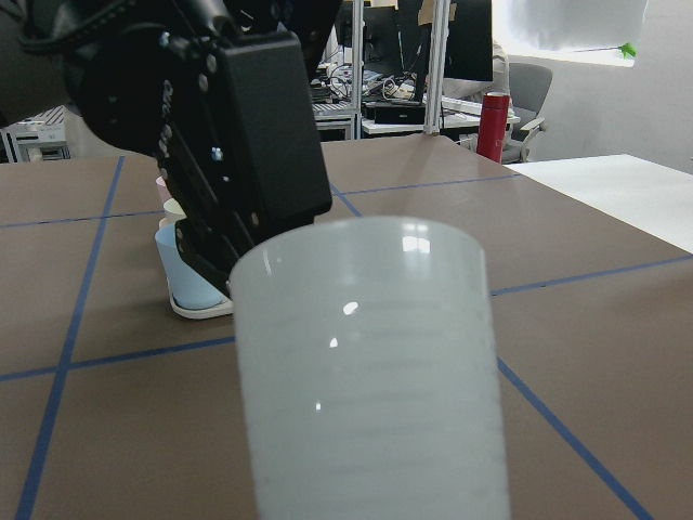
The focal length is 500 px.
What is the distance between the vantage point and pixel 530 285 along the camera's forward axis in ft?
2.033

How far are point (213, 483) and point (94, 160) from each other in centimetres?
95.3

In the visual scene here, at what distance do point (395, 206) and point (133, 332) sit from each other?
48.7cm

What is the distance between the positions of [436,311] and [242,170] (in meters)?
0.091

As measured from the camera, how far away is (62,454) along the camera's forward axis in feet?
1.242

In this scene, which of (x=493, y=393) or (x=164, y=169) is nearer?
(x=493, y=393)

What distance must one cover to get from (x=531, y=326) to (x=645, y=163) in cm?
122.6

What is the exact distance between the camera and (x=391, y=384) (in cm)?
11.9

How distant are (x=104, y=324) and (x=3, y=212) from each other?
1.456 ft

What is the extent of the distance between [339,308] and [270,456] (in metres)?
0.042

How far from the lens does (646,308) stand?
572 mm

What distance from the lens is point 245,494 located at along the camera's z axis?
13.77 inches

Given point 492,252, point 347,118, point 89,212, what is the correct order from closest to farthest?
point 492,252, point 89,212, point 347,118

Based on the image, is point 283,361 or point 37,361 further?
point 37,361

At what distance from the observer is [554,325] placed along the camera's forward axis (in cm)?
53.9

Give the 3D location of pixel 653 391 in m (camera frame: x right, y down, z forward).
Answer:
(0.273, 0.119, 0.446)

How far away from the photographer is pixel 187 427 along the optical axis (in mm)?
405

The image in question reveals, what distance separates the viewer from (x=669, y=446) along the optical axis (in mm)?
389

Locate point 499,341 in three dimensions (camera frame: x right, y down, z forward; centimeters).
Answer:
(15.5, 8.5, 51.2)

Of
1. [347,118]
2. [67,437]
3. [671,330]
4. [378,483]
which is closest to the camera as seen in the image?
[378,483]

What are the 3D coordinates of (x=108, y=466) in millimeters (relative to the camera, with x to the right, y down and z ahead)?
(-177, 154, 370)

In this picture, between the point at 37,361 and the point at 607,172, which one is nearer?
the point at 37,361

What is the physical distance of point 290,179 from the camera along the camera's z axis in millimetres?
180
